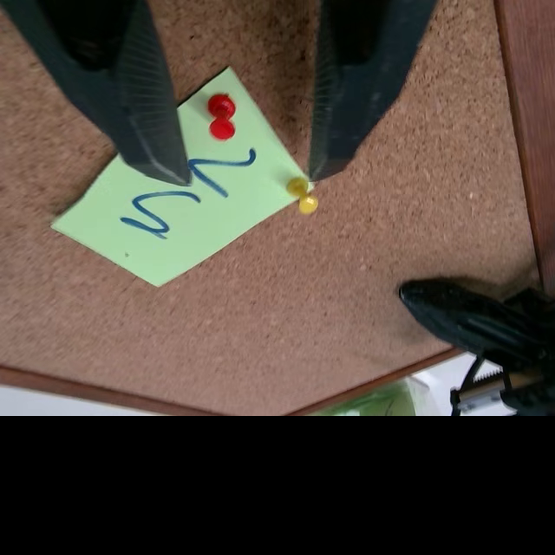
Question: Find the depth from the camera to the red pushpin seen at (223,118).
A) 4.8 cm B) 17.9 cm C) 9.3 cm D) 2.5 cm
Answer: C

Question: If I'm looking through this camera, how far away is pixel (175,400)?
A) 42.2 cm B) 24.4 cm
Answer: B

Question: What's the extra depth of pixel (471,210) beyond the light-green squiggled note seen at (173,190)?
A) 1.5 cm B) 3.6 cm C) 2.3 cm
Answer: B

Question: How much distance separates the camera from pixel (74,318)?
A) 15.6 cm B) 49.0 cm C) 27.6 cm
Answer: A

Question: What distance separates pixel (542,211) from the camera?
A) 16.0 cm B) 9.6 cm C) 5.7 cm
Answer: A

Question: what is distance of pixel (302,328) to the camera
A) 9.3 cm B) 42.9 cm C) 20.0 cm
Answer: C

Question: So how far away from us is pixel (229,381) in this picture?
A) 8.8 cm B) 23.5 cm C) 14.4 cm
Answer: B

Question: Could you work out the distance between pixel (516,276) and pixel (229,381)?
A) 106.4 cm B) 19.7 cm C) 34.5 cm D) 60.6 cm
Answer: B

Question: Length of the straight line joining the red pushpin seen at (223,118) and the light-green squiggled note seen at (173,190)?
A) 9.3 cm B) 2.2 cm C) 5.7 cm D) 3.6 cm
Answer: D

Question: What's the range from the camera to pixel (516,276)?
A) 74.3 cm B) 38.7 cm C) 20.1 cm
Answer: C

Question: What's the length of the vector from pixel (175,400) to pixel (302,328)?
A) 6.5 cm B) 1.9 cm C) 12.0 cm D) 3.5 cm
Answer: C

